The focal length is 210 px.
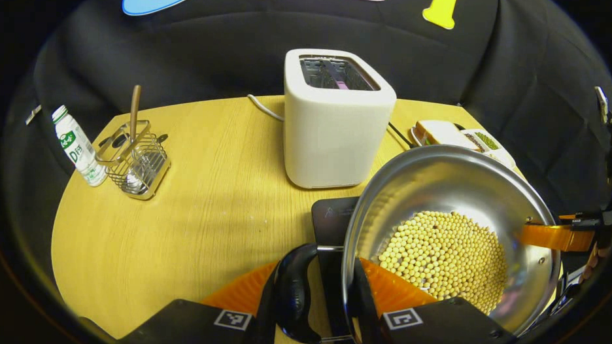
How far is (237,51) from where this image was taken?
1.489 ft

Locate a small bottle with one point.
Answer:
[74,147]

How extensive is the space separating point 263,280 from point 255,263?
138mm

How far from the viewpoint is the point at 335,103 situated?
187 mm

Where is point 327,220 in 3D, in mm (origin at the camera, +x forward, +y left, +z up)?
(207, -22, -56)

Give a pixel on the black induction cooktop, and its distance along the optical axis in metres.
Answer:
(331, 219), 0.208 metres

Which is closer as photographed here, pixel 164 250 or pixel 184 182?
pixel 164 250

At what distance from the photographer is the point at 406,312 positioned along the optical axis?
0.06 metres

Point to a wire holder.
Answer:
[135, 157]

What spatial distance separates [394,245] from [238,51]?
0.59 metres

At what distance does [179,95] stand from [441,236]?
0.71 m

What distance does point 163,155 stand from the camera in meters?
0.30

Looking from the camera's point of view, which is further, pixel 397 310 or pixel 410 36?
pixel 410 36

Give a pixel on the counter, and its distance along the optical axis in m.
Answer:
(206, 216), 0.267 m

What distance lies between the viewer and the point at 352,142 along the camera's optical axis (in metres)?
0.23

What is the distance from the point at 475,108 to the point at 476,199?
2.455ft

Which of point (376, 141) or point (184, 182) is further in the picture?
point (184, 182)

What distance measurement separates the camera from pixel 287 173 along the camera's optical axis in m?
0.30

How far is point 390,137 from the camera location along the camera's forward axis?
1.255 ft

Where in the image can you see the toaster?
(334, 118)

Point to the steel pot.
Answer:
[455,216]

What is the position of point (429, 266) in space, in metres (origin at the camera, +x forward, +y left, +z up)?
(0.159, -0.119, -0.106)

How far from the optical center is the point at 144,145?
0.26 meters
